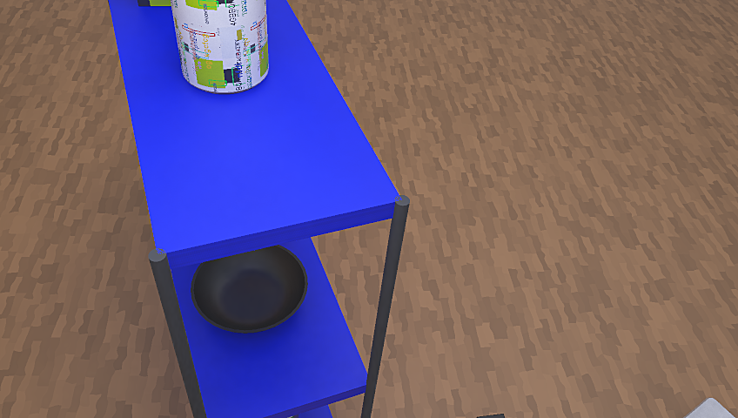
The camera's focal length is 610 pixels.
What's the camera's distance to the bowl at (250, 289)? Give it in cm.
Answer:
approx. 62.7 cm
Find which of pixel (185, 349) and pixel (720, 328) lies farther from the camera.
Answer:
pixel (720, 328)
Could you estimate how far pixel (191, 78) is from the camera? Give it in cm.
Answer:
approx. 45.2 cm
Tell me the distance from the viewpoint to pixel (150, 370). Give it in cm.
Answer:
approx. 83.9 cm
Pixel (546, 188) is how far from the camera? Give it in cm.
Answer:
approx. 116.3 cm
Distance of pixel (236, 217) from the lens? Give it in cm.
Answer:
approx. 37.4 cm
